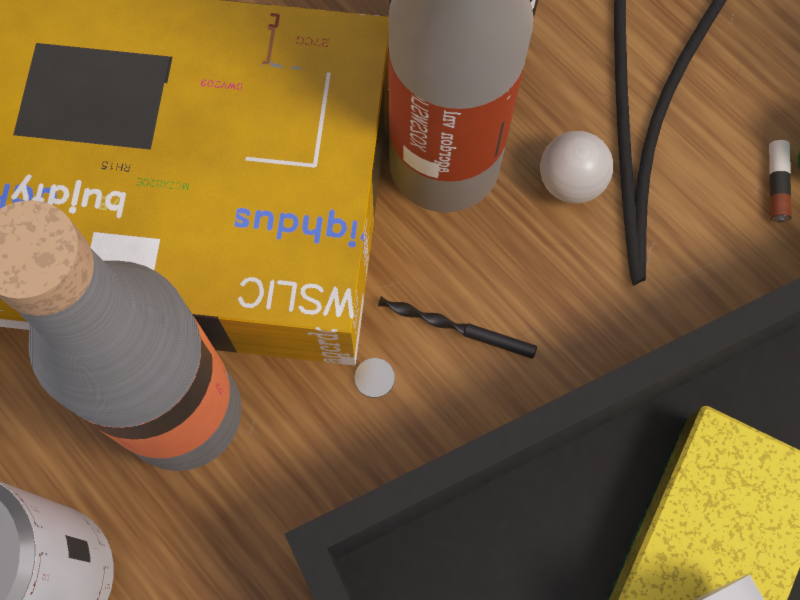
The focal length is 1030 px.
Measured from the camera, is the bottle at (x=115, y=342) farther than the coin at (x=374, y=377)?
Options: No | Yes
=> No
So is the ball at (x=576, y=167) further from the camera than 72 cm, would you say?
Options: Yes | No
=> No
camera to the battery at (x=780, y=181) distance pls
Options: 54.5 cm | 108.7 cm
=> 54.5 cm
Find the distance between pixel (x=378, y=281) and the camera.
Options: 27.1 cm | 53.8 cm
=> 53.8 cm
